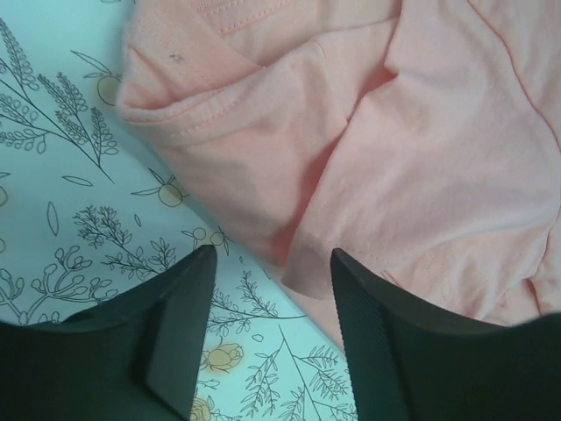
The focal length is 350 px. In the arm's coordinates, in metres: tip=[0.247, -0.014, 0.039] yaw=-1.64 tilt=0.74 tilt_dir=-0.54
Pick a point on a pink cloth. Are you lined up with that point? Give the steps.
Pink cloth: pixel (387, 131)
Where the gripper would land if it went straight down: (256, 243)
Offset right in the picture ≈ 0.067 m
Offset up in the picture ≈ 0.053 m
Picture right, in the arm's axes = (cos(yaw), sin(yaw)) = (cos(-1.64), sin(-1.64)) = (-0.069, -0.998)
Picture up, in the arm's axes = (-sin(yaw), cos(yaw)) = (0.998, -0.069)
Move = offset right * picture right + offset up * picture up = 0.067 * (-0.069, -0.998) + 0.053 * (0.998, -0.069) = (0.048, -0.071) m
Target = tip + move = (0.247, -0.014) + (0.048, -0.071) = (0.295, -0.085) m
Distance to move = sqrt(0.048^2 + (-0.071)^2) = 0.086 m
Lined up (within 0.02 m)? 0.086 >= 0.02, so no
